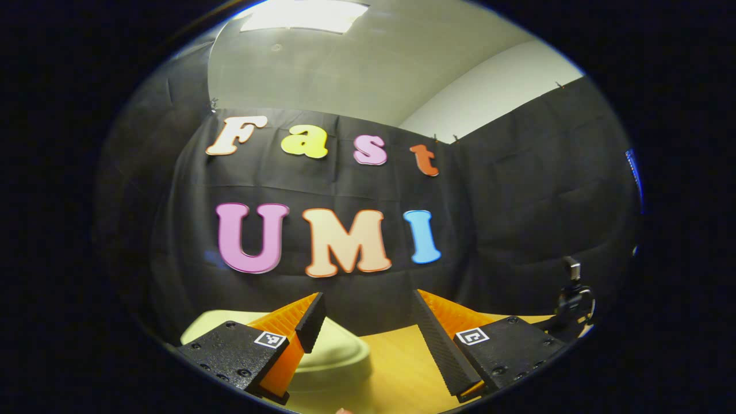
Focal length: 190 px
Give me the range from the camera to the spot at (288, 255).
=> 592 millimeters
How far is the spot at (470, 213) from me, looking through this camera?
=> 1030 millimeters
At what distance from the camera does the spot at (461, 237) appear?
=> 926 millimeters
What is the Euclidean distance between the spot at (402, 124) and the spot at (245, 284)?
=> 2359 millimeters
